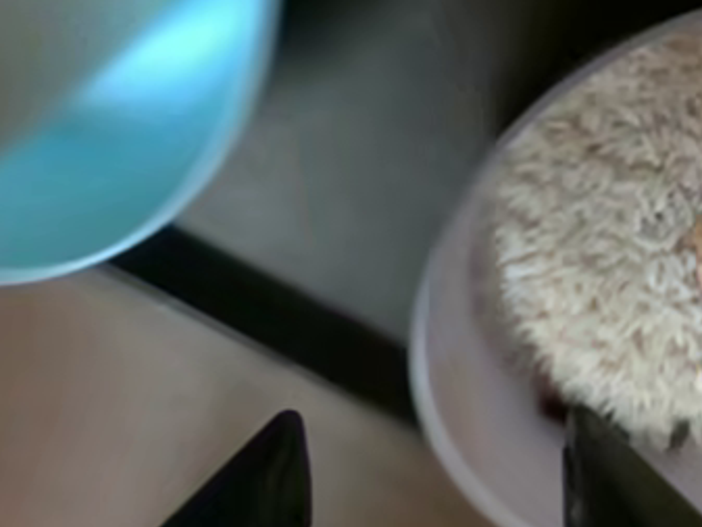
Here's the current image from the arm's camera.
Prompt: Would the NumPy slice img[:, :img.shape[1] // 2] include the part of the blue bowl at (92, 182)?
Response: Yes.

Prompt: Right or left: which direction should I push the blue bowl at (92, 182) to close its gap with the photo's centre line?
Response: Right.

